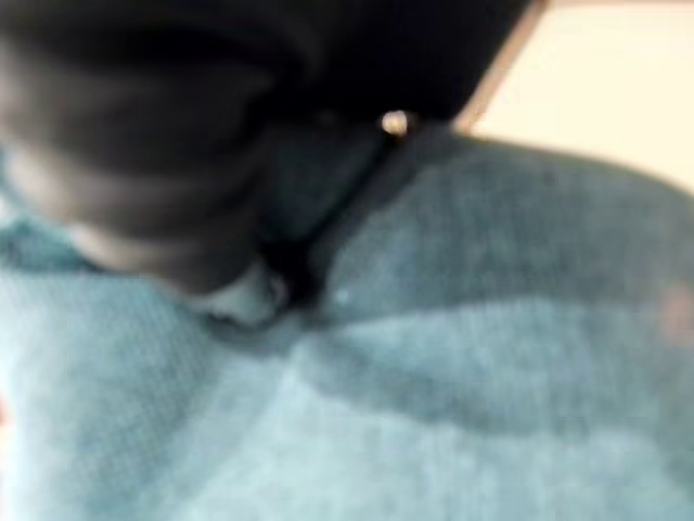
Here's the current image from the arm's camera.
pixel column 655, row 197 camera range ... 6.1 cm
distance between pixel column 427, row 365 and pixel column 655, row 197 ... 5.1 cm
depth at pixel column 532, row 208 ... 6.5 cm
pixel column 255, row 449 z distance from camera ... 6.4 cm
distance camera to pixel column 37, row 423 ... 6.3 cm
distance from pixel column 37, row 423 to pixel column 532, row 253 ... 9.7 cm
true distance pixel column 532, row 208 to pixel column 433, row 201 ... 1.8 cm
